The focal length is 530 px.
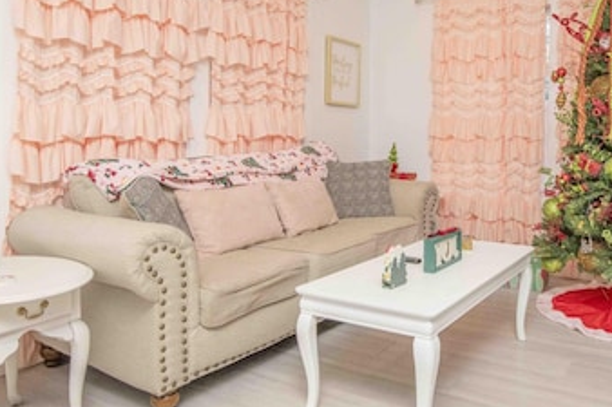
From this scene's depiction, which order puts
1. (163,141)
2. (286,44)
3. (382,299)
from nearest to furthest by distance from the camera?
(382,299)
(163,141)
(286,44)

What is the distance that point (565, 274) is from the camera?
149 inches

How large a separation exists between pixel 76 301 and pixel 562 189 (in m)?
2.49

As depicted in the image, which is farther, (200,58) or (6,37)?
(200,58)

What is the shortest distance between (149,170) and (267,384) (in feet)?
3.87

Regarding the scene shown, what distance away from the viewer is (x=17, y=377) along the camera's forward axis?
2.61 meters

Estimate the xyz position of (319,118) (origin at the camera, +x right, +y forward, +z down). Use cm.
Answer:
(13, 424, -68)

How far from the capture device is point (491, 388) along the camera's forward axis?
2.29 meters

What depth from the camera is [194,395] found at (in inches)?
97.0

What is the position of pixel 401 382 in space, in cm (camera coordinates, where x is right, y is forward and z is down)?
(44, 242, 79)

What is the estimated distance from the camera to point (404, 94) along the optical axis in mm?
4534

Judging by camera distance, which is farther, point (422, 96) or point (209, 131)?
point (422, 96)

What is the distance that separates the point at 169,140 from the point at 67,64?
648mm

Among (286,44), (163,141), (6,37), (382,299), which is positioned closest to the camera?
(382,299)

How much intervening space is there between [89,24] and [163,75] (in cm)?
47

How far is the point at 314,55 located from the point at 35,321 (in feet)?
9.08

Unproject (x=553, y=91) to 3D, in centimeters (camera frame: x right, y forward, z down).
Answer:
(188, 372, -85)

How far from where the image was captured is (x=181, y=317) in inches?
88.2

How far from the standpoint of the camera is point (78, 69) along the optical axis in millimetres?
2782

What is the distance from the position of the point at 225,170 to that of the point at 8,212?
3.35ft

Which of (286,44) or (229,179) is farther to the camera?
(286,44)

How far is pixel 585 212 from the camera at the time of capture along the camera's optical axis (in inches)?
113

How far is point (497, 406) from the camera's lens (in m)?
2.14
